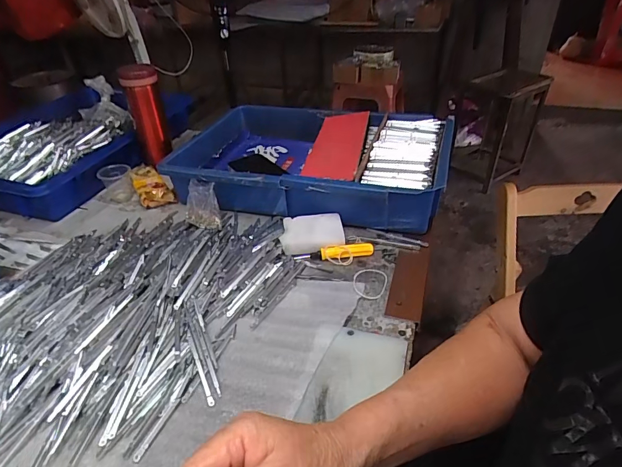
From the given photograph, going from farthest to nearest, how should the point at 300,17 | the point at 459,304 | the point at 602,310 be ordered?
the point at 300,17 → the point at 459,304 → the point at 602,310

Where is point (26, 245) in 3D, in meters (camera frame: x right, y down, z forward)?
(-0.407, 0.017, 0.573)

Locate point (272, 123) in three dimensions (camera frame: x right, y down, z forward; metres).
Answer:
(-0.076, -0.219, 0.795)

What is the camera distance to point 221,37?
1644mm

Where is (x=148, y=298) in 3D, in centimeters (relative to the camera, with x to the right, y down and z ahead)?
(-18.0, 7.2, 44.2)

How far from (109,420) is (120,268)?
0.191 metres

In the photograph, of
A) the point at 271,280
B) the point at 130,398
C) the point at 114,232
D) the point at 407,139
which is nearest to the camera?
the point at 130,398

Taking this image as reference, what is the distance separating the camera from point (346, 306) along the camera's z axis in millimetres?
445

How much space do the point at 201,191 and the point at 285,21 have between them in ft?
4.540

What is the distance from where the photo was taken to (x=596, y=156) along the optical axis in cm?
183.2

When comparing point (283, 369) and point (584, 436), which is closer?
point (584, 436)

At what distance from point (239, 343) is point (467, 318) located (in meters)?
0.946

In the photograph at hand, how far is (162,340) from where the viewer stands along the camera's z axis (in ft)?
1.351

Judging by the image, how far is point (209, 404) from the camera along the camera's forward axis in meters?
0.366

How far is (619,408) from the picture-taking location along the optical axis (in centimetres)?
20.9

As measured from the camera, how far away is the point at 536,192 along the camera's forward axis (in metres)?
0.776

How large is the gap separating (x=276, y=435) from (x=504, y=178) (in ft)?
5.408

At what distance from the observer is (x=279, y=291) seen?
47.3 cm

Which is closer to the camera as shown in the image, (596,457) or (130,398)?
(596,457)

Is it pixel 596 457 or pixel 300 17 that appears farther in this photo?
pixel 300 17

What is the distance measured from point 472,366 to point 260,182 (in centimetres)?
35.9

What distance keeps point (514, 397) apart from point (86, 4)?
1.857 meters

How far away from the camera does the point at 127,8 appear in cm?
151.7
